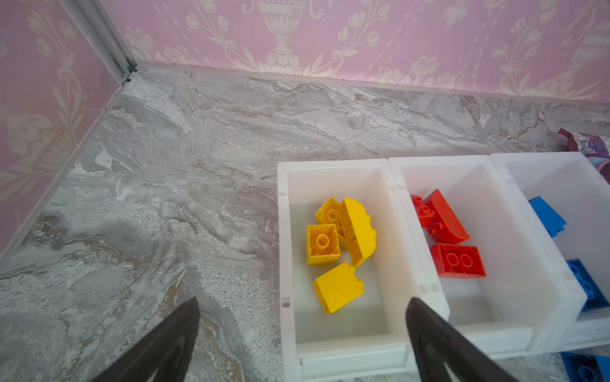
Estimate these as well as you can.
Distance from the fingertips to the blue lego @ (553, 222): 34.8cm.
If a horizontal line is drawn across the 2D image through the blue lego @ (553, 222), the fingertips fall below it.
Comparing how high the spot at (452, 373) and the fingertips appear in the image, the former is lower.
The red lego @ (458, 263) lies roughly 23.5cm from the fingertips.
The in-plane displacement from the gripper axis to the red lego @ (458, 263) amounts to 18.0cm right and 9.4cm down.
